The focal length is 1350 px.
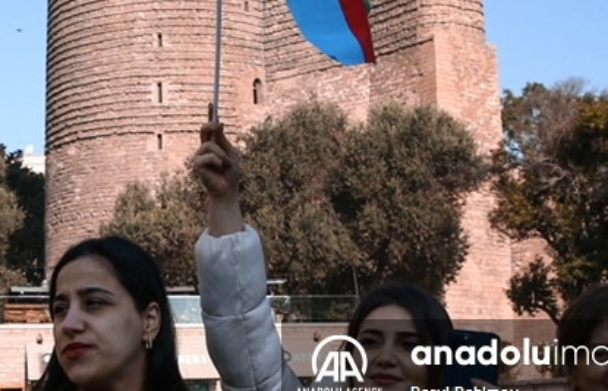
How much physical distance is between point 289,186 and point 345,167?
129cm

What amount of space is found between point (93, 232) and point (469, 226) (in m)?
10.2

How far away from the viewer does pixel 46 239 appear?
39213mm

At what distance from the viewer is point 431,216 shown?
2818 centimetres

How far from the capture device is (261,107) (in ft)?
125

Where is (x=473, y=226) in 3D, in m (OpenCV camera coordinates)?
(4.10, 0.75, 33.22)

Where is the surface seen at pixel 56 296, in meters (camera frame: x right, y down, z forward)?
(-0.52, 0.21, 2.83)

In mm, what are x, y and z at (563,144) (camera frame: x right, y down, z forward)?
(5223, -1031, 27879)

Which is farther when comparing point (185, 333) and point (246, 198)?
point (246, 198)

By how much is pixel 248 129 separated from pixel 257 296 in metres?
34.7

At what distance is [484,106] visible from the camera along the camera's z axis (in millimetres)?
34515

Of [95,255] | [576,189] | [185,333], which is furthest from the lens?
[576,189]

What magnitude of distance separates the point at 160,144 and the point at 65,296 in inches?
1326

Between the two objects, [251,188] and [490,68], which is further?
[490,68]

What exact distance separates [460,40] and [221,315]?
3213cm

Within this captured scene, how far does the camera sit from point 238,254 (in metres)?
2.93

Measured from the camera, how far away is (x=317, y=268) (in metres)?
27.9

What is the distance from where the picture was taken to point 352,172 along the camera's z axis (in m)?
29.0

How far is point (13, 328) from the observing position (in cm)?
2475

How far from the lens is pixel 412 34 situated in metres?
34.8

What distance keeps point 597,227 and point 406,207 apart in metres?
3.85

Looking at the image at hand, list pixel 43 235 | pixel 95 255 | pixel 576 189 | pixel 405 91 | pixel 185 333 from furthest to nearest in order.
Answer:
pixel 43 235 > pixel 405 91 > pixel 576 189 > pixel 185 333 > pixel 95 255

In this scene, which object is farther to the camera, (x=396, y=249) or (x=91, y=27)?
(x=91, y=27)
